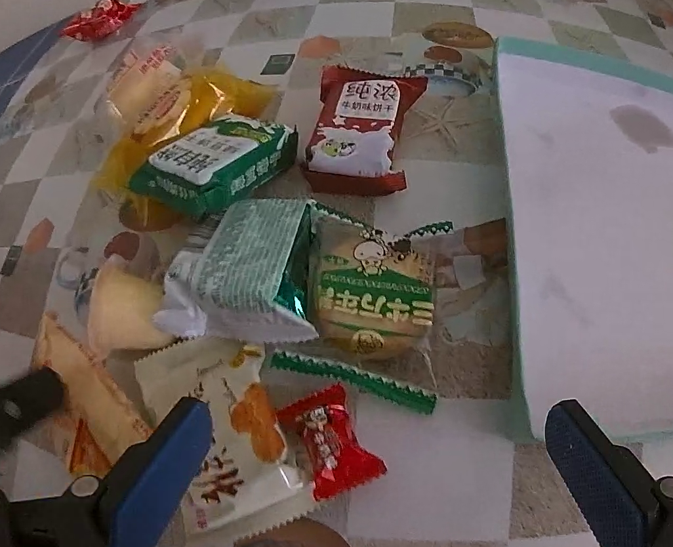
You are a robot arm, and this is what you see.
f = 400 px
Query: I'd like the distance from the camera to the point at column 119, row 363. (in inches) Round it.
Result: 7 in
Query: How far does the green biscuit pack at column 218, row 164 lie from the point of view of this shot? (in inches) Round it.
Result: 6 in
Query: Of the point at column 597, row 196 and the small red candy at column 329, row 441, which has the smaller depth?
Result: the small red candy at column 329, row 441
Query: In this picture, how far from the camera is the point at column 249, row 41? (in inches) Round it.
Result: 11 in
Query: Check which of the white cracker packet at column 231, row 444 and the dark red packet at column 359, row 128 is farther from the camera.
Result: the dark red packet
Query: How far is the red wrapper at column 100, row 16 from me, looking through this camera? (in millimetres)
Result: 310 mm
